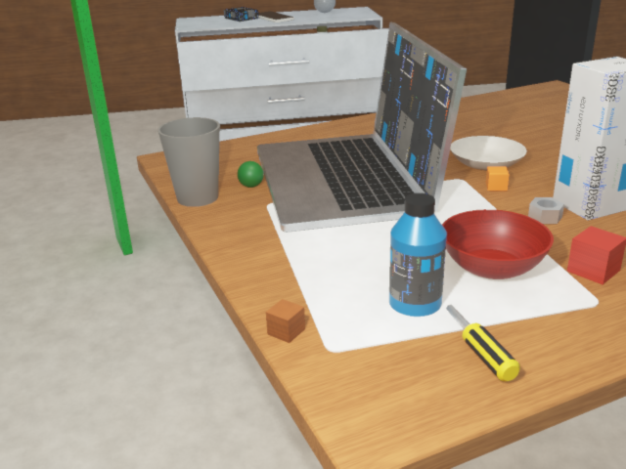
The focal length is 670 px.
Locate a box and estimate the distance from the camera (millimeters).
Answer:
(594, 141), 842 millimeters

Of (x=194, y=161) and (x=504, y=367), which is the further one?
(x=194, y=161)

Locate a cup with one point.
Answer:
[193, 158]

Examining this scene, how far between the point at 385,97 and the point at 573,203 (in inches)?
13.91

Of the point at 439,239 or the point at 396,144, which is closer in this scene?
the point at 439,239

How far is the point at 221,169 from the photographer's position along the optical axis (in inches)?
42.47

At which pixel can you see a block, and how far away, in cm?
(597,254), 73.7 cm

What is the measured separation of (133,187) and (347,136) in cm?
173.7

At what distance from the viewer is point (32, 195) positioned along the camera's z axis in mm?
2664

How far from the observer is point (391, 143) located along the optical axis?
1.064 meters

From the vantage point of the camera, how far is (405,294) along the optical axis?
0.691m

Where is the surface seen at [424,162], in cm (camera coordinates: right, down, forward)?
(15.3, -9.9, 92.3)

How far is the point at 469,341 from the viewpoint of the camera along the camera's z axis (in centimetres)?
63.9

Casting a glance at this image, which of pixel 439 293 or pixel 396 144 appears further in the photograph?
pixel 396 144

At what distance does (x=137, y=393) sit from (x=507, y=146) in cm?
104.5

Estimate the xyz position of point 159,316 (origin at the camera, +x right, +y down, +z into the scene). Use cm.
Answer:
(-43.1, 23.0, 189.7)

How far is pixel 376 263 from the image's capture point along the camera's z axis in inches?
31.47

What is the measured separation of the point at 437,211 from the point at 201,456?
0.826 meters

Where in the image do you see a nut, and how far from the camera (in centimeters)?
(546,210), 86.8 centimeters

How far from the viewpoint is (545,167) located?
104.3 cm

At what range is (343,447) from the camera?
546 millimetres
